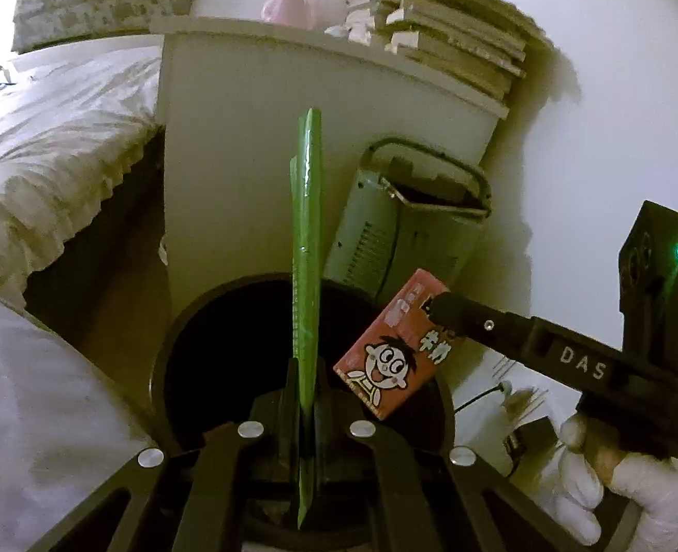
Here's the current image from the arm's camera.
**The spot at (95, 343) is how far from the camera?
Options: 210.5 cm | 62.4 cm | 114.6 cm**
62.4 cm

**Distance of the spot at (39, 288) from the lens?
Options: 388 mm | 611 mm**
388 mm

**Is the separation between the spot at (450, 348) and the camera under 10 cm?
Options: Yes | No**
No

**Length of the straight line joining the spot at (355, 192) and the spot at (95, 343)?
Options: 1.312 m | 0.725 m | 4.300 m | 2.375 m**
0.725 m

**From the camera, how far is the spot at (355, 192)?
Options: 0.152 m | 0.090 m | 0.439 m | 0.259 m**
0.439 m

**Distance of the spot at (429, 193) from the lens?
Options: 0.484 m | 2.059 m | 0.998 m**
0.484 m

